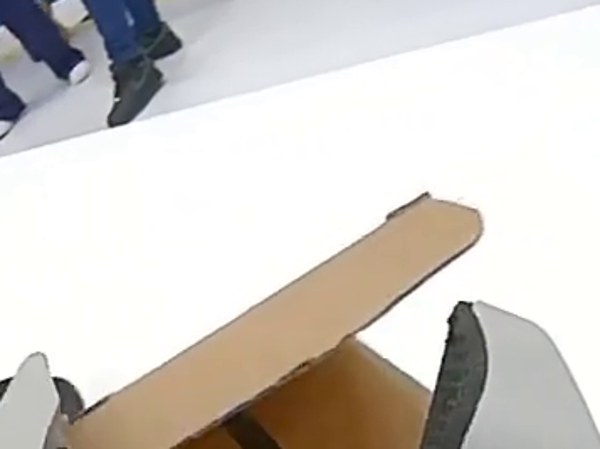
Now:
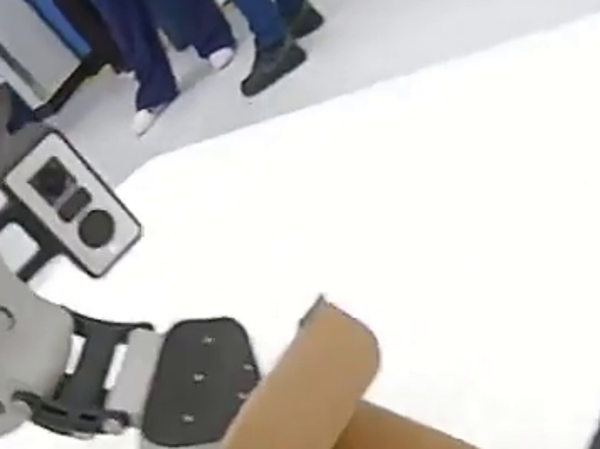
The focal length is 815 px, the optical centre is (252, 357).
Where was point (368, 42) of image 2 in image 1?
[224, 67]
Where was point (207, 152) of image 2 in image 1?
[47, 159]
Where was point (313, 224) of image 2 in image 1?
[151, 236]
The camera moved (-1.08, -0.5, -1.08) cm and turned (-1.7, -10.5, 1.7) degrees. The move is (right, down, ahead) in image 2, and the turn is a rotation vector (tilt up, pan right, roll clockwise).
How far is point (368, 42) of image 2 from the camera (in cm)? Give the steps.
Match in image 1: (224, 67)
Lens distortion: too large to triangulate
Depth ≈ 259.1 cm
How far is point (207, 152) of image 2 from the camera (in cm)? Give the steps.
Match in image 1: (47, 159)
Lens distortion: small
Corrected for the turn = (47, 159) rotated by (1.7, 10.5, -1.7) degrees = (194, 143)
Shift in x = 194 - 207 = -13 px
Pixels from centre = 194 - 252 = -58 px
Depth = (focal length × move right - pixels from centre × move ahead) / shift = (815 × (-1.08) - (-58) × (-1.08)) / (-13) = (-880.2 - 62.64) / (-13) = -942.84 / (-13) = 72.5 cm
